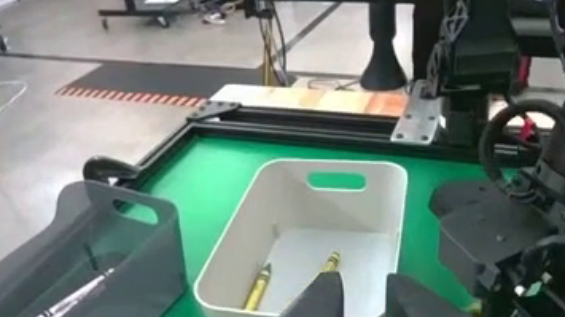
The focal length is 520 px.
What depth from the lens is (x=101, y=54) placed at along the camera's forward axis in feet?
12.61

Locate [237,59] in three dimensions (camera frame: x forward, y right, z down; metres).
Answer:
(3.441, -0.282, -0.632)

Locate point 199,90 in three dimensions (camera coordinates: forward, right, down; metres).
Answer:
(3.104, -0.477, -0.393)

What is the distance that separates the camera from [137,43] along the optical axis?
3.96m

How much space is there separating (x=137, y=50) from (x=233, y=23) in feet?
2.47

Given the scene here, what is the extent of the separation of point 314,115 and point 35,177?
2.14 metres

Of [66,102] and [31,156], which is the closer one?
[31,156]

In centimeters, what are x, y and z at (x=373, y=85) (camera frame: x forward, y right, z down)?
(290.0, 51.0, -40.5)

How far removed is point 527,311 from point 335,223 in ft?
0.80

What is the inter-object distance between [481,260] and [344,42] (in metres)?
3.33

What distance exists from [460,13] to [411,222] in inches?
8.59

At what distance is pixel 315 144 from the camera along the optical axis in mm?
674

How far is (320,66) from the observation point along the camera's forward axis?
3.21m

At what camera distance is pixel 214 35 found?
390.3 centimetres

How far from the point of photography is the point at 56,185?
239.1cm

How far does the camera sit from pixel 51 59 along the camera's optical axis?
3.91 metres

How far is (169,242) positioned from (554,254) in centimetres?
29.5

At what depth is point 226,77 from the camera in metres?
3.22

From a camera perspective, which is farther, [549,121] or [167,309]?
[549,121]

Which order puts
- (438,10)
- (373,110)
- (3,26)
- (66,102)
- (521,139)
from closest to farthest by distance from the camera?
1. (521,139)
2. (373,110)
3. (438,10)
4. (66,102)
5. (3,26)

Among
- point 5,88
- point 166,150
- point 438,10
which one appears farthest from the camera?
point 5,88

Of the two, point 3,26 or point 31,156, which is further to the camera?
point 3,26

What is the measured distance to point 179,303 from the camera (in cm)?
46.2
